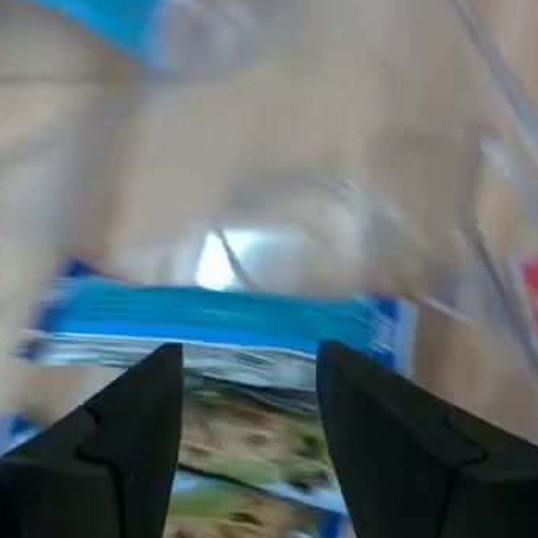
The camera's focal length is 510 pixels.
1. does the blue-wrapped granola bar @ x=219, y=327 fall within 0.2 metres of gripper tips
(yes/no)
yes
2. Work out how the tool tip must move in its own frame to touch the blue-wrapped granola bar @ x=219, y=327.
0.006 metres left / 0.021 metres down / 0.063 metres forward
